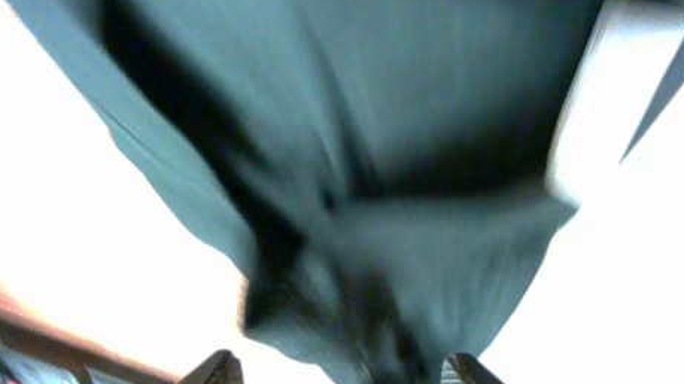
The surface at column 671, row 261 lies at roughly 7.0 inches from the camera.
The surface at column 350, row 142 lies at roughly 6.9 inches from the camera.
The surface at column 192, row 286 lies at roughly 11.1 inches from the camera.
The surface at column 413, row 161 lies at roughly 6.8 inches from the camera.
